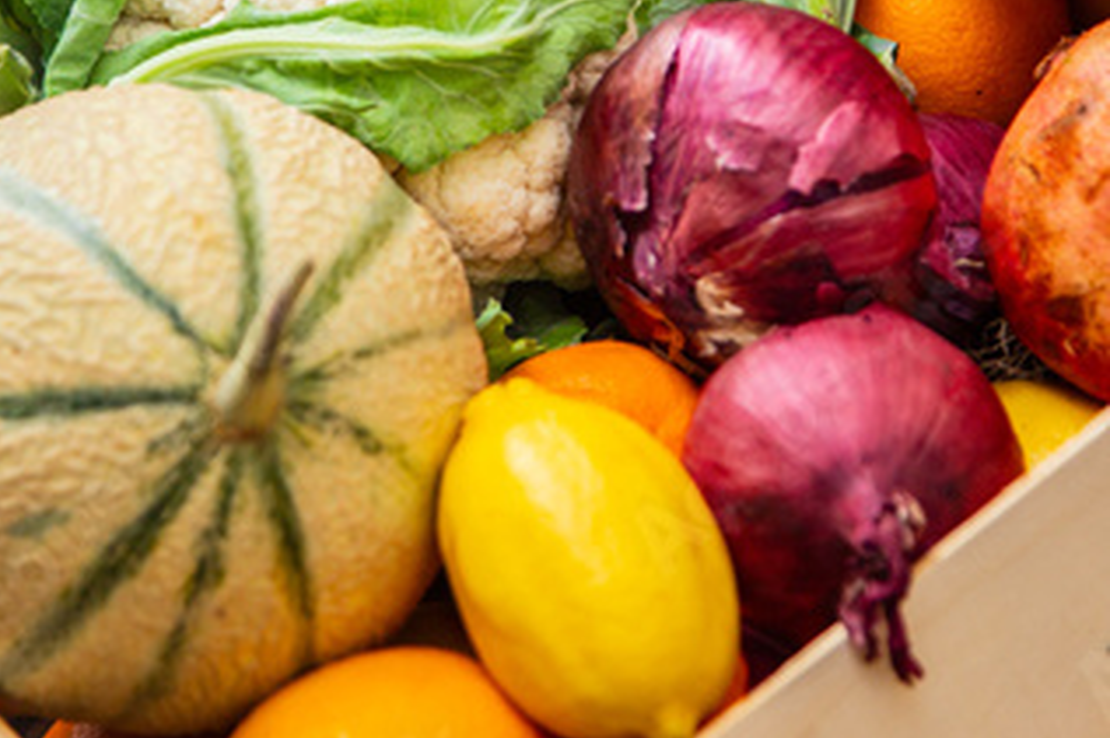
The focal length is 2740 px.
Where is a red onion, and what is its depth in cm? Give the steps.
Pixel: (744, 176)
Edge pixels: (586, 253), (908, 103)
Apparent span = √((908 − 586)² + (253 − 103)²) = 355 px
True span ≈ 8.4 cm
Depth = focal length × true span ÷ apparent span = 2740 × 8.4 ÷ 355 = 64.8 cm
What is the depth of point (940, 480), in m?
0.602
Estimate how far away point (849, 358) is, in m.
0.611
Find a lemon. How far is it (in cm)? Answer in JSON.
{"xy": [586, 568], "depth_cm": 57.7}
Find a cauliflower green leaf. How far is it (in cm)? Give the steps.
Pixel: (411, 50)
Edge pixels: (96, 78), (628, 15)
Apparent span = √((628 − 96)² + (78 − 15)²) = 536 px
True span ≈ 13.5 cm
Depth = focal length × true span ÷ apparent span = 2740 × 13.5 ÷ 536 = 69.0 cm
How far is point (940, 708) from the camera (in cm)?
60.2
